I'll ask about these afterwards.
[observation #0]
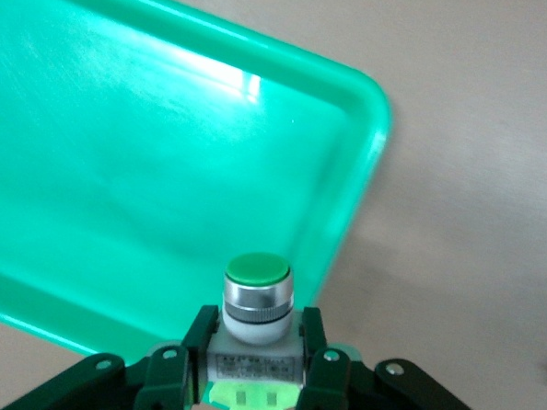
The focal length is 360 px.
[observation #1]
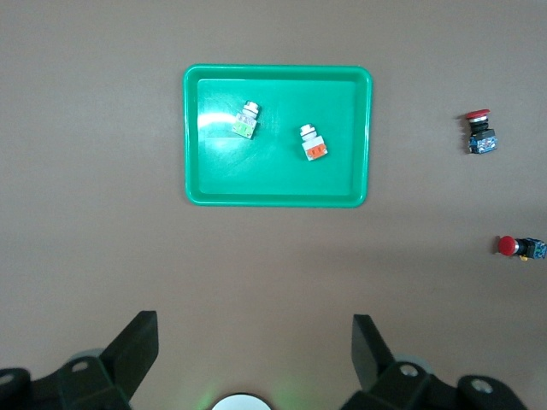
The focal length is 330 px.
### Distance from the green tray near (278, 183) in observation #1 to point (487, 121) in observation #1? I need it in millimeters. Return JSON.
{"value_mm": 396}

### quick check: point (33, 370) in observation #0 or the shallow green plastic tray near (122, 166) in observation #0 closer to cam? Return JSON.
{"value": "shallow green plastic tray near (122, 166) in observation #0"}

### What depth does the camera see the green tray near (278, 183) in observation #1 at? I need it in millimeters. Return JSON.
{"value_mm": 638}

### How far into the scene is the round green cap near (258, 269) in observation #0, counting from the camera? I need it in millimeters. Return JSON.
{"value_mm": 144}

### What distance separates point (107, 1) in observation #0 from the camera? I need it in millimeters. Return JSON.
{"value_mm": 209}

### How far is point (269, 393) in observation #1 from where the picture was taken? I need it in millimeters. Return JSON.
{"value_mm": 709}

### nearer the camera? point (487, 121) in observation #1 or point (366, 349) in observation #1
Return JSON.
{"value": "point (366, 349) in observation #1"}

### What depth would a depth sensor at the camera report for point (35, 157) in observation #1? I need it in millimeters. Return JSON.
{"value_mm": 625}

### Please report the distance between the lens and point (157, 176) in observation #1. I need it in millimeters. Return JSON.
{"value_mm": 633}

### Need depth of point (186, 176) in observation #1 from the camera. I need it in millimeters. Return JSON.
{"value_mm": 615}

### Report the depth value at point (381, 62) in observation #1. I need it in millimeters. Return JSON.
{"value_mm": 604}

